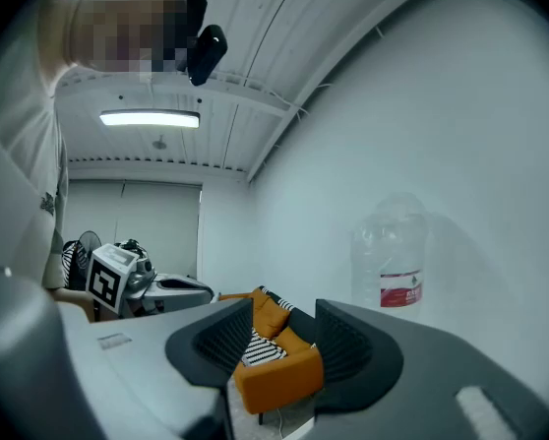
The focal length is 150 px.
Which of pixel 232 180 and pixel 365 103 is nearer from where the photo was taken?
pixel 365 103

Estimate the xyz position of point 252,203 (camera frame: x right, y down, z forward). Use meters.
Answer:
(-0.452, -0.342, 3.032)

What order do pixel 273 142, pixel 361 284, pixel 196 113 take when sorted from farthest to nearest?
pixel 273 142 → pixel 196 113 → pixel 361 284

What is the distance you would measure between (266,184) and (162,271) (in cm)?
247.4

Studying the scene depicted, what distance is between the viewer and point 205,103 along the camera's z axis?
1400 millimetres

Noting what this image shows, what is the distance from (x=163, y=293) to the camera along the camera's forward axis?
173 mm

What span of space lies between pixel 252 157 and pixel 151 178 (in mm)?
2039

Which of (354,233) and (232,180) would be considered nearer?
(354,233)

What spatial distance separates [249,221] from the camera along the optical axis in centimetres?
291.0

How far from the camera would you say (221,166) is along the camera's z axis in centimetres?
285.2

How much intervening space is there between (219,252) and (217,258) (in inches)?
4.39

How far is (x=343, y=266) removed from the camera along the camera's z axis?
0.862 metres

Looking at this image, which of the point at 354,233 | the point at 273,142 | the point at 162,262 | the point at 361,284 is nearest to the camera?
the point at 361,284

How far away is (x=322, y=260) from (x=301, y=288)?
0.395 meters

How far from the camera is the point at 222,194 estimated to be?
2.869 metres

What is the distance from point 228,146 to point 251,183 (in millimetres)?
1025

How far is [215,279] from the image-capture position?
2.462 metres

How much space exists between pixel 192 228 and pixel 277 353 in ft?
8.521

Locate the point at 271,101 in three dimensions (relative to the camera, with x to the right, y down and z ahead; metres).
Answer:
(-0.050, -1.201, 1.305)

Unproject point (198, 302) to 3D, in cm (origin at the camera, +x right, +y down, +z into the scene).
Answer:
(-11.7, 12.4, 19.6)

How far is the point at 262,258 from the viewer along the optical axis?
2.258m

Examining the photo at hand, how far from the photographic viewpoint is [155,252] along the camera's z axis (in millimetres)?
2387

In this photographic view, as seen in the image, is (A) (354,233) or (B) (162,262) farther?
(B) (162,262)
